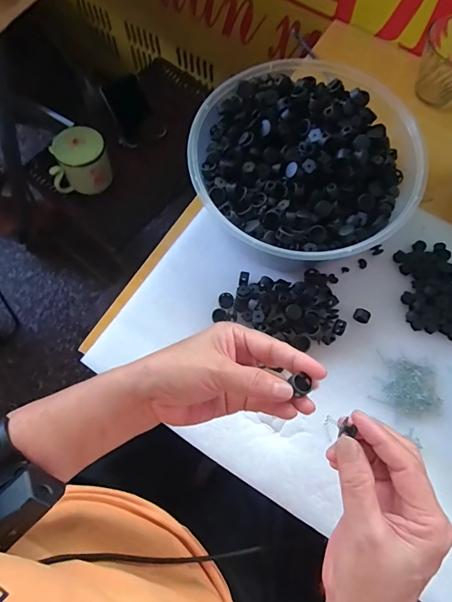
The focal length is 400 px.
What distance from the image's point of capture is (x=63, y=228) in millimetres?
1164

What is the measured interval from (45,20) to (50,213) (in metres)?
0.62

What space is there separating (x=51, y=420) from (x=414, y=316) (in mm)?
390

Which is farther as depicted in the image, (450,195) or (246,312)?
(450,195)

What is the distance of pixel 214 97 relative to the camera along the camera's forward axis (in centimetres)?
46.0

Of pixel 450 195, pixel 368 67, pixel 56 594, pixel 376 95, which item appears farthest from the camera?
pixel 368 67

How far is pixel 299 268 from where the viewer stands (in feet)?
1.53

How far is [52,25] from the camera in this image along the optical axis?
128.5 centimetres

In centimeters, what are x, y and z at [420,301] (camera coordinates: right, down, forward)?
(22.2, 0.1, 44.9)

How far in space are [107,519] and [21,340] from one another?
0.82m

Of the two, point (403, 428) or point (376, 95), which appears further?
point (376, 95)

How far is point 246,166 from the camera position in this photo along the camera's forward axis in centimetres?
45.1

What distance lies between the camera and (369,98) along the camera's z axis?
469mm

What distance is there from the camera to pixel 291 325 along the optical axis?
0.44 m

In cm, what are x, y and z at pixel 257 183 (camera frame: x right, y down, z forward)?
(3.5, -12.9, 44.5)

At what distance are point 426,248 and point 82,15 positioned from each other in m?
1.27

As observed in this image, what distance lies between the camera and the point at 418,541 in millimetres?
233

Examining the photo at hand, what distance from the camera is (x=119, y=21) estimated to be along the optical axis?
117.4 centimetres

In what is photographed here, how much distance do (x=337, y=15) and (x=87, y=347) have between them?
0.62 m

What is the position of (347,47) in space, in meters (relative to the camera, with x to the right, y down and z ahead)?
(0.196, -0.406, 0.652)

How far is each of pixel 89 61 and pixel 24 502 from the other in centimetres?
149.3

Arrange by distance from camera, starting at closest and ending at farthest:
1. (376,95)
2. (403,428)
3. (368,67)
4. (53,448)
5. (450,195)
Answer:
(53,448), (403,428), (376,95), (450,195), (368,67)
